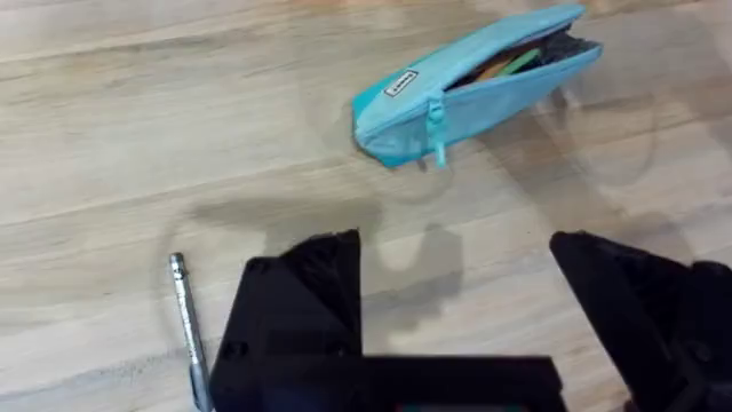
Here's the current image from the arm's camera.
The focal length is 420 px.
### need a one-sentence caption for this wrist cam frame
A black gripper is poised over a wooden surface with an open pouch and a pen on it.

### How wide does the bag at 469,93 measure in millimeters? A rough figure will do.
84 mm

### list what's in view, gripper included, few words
pencil case, pen, black gripper, wooden surface

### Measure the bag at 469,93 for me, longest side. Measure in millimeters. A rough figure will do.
223 mm

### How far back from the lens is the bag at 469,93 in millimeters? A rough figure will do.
333 mm

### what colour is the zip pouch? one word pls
Blue

